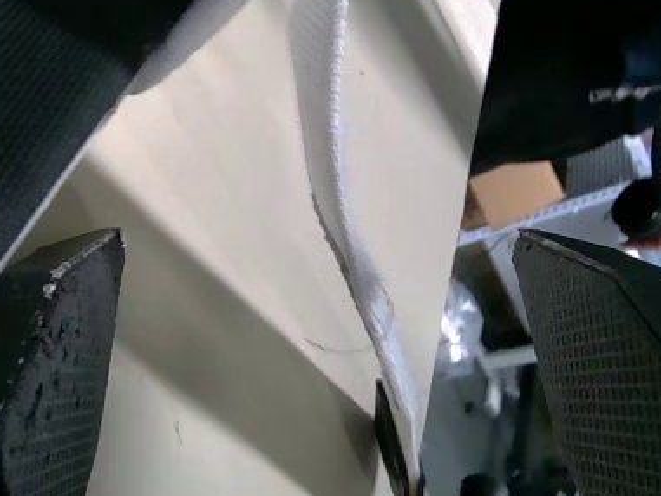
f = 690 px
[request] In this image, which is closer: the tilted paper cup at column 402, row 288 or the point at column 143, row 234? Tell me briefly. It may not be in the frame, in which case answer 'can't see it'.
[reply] can't see it
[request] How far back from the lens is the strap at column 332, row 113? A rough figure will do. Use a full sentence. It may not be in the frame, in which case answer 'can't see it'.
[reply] In this image, the depth of the strap at column 332, row 113 is roughly 82 mm.
